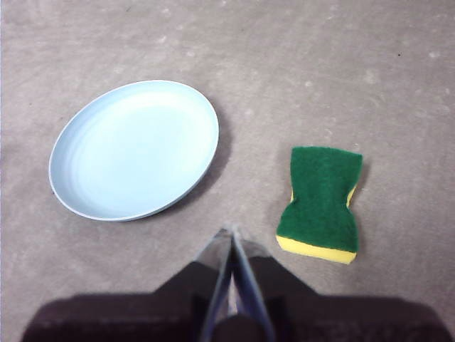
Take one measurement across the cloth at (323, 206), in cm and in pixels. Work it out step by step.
True size ≈ 10.4 cm
Opposite edges: (314, 256), (334, 148)
Apparent size = √((334 − 314)² + (256 − 148)²) = 110 px
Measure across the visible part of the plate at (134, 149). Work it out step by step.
True size ≈ 19.5 cm
Opposite edges: (55, 193), (213, 109)
Apparent size = √((213 − 55)² + (193 − 109)²) = 179 px
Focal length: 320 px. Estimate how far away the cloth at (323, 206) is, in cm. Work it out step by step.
Depth = focal length × true size ÷ apparent size = 320 × 10.4 ÷ 110 = 30.3 cm
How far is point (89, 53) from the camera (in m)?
0.524
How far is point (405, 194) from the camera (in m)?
0.312
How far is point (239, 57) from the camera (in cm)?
46.2
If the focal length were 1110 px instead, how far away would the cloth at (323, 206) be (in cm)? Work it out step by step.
Depth = focal length × true size ÷ apparent size = 1110 × 10.4 ÷ 110 = 104.9 cm
